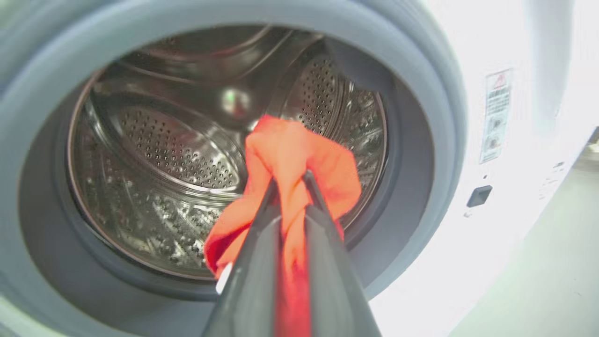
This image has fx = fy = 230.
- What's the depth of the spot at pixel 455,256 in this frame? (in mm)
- 252 millimeters
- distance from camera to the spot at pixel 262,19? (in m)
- 0.103 meters
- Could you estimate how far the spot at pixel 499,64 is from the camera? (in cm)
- 14.2 centimeters
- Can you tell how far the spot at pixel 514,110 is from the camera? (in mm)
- 165 millimeters
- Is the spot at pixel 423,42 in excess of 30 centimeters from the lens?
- no
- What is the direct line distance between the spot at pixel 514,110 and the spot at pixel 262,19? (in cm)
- 18.9 centimeters
